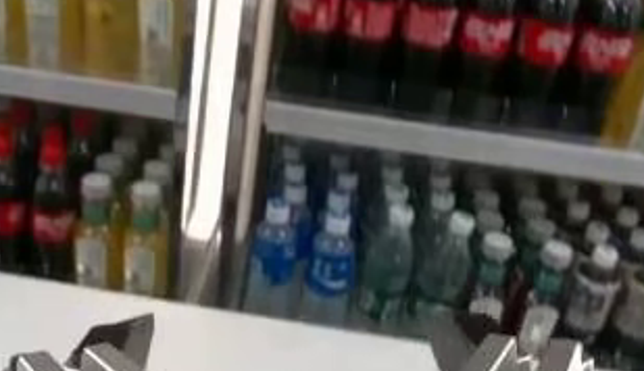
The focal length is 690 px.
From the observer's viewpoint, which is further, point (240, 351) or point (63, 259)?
point (63, 259)

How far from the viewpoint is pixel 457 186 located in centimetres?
109.7

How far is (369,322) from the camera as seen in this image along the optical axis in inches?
38.43

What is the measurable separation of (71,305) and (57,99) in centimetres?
58.3

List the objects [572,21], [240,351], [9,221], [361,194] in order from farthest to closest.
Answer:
[361,194] → [9,221] → [572,21] → [240,351]

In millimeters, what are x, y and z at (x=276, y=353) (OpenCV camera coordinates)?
(-23, 84, 344)

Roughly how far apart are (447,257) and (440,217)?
55 millimetres

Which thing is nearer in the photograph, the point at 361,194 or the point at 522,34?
the point at 522,34

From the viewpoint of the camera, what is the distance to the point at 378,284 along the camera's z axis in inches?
37.86

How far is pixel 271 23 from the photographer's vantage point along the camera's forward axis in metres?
0.79

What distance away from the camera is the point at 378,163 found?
109.0cm

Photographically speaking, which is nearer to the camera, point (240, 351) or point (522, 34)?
point (240, 351)

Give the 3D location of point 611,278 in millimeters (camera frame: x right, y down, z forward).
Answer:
(381, 122, 940)

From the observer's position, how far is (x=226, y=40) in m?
0.73

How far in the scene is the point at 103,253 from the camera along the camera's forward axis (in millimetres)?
951

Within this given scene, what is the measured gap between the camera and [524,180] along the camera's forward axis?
113.1 cm

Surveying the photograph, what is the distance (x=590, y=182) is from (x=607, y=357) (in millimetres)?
296

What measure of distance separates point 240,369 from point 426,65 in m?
0.60

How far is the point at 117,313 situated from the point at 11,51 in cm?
63.8

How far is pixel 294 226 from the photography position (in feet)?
3.17

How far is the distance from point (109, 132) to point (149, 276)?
0.835ft

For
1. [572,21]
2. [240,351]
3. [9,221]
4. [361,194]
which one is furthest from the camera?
[361,194]

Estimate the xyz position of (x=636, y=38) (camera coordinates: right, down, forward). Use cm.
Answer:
(38.0, -17.8, 86.1)
